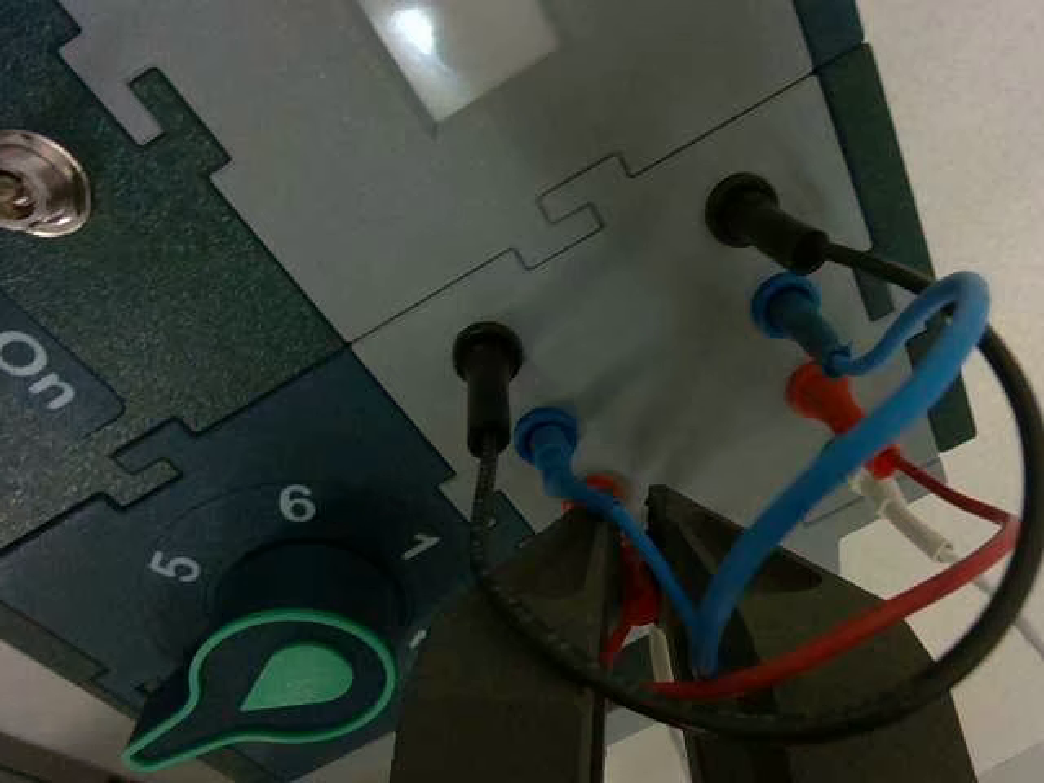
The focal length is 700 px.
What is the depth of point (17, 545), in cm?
14.4
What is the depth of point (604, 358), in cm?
14.2
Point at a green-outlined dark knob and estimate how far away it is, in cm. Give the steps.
Pixel: (297, 682)
Edges: (241, 562), (272, 740)
Size in pixels = √((272 − 241)² + (740 − 562)²) = 181 px
Actual size ≈ 4.1 cm
Depth = focal length × actual size ÷ size in pixels = 700 × 4.1 ÷ 181 = 15.9 cm
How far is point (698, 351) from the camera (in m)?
0.145
